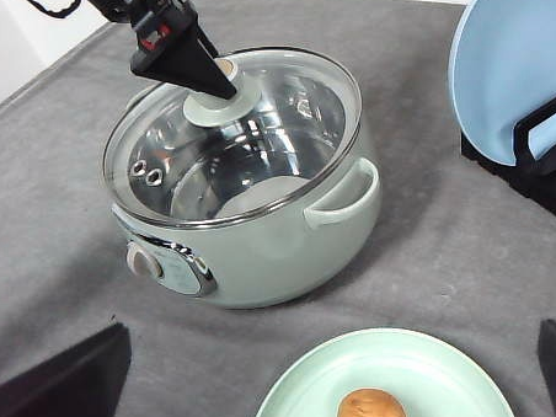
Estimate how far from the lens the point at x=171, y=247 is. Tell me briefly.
The point at x=171, y=247 is at a depth of 47 centimeters.
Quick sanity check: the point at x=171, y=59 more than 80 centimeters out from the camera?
No.
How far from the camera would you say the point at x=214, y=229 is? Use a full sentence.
The distance between the lens and the point at x=214, y=229 is 45 centimeters.
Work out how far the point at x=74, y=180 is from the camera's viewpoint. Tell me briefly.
The scene depth at the point at x=74, y=180 is 75 centimeters.
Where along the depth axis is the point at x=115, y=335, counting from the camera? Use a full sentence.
The point at x=115, y=335 has a depth from the camera of 10 centimeters.
